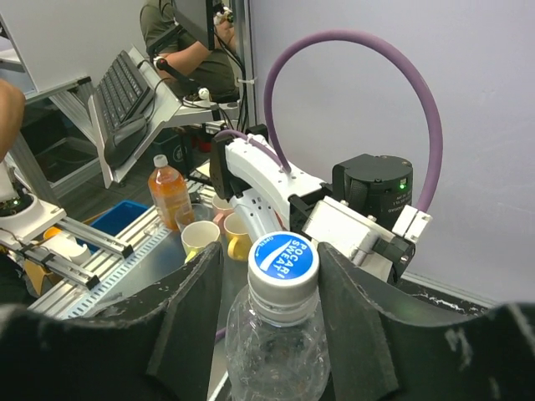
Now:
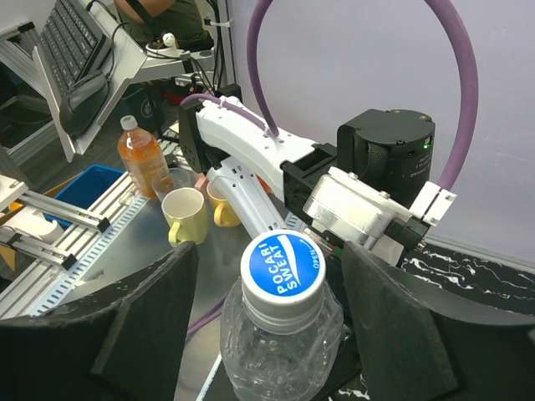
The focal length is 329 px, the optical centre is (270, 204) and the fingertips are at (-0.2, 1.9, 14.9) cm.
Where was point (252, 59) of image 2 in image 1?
[268, 104]
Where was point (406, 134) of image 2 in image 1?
[384, 174]
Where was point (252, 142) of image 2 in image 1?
[268, 175]
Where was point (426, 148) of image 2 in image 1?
[403, 188]
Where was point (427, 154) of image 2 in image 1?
[404, 194]
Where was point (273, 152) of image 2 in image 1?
[285, 186]
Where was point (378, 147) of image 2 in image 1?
[359, 183]
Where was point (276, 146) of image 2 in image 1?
[288, 181]
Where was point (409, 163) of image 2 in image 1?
[386, 199]
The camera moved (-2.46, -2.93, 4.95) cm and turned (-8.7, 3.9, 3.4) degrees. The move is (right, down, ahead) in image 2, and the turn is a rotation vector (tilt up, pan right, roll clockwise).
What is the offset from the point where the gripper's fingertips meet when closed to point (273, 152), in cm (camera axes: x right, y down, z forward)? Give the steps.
In image 1: (285, 186)
Lens distortion: small
With the camera's turn undone = (285, 186) rotated by (8.7, -3.9, -3.4) degrees = (260, 135)
Shift in y = 135 − 152 = -17 px
Pixels from centre = 135 − 204 = -69 px
Depth = (focal length × move down − pixels from centre × move ahead) ÷ shift = (329 × (-2.93) − (-69) × 4.95) ÷ (-17) = (-963.97 − (-341.55)) ÷ (-17) = -622.42 ÷ (-17) = 36.6 cm
Right of the camera = (x − centre x) × depth ÷ focal length = (273 − 270) × 36.6 ÷ 329 = 0.3 cm
Down from the camera = (y − centre y) × depth ÷ focal length = (152 − 204) × 36.6 ÷ 329 = -5.8 cm
Offset = (right, down, depth) − fingertips = (0.3, -5.8, 36.6) − (-0.2, 1.9, 14.9) = (0.5, -7.7, 21.7) cm
Between the fingers? no
